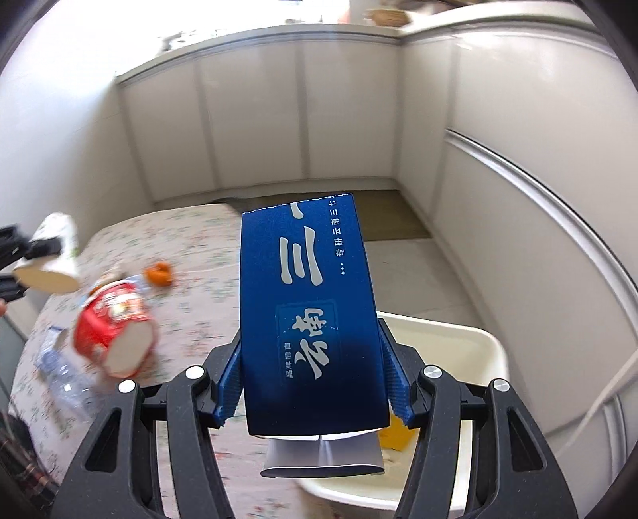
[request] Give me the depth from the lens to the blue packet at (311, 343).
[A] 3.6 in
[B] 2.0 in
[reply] [A]
